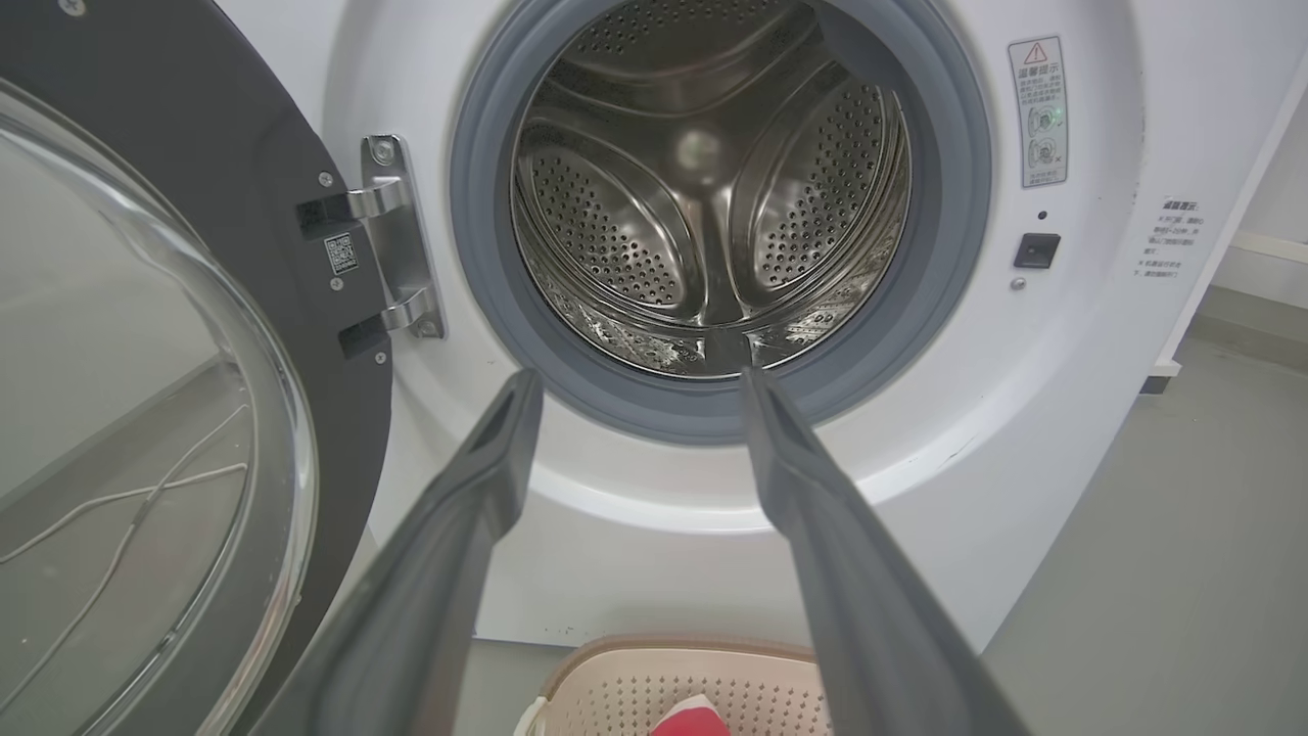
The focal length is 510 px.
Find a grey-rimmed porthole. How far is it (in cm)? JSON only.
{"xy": [601, 149], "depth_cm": 67.7}
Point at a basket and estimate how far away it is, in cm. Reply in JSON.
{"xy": [628, 676], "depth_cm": 45.5}
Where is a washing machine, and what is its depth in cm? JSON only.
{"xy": [365, 205], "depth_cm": 30.2}
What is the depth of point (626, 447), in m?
0.430
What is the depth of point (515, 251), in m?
0.388
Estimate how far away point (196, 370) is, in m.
0.223
